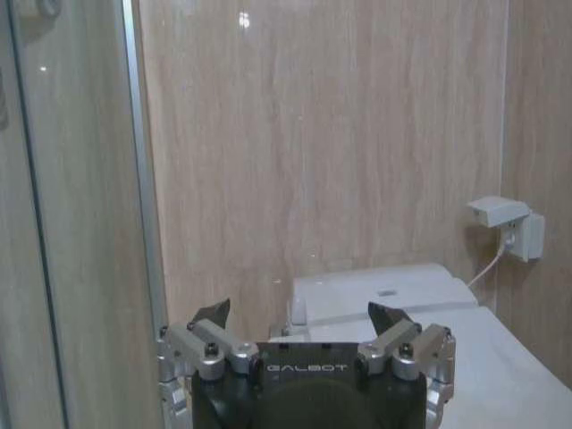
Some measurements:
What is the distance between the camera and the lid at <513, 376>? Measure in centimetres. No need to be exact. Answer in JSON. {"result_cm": 48}
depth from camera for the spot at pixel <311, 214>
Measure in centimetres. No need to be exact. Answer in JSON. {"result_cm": 86}
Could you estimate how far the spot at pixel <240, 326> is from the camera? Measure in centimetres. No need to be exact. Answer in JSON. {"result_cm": 88}
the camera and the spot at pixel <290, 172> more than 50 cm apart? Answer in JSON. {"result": true}
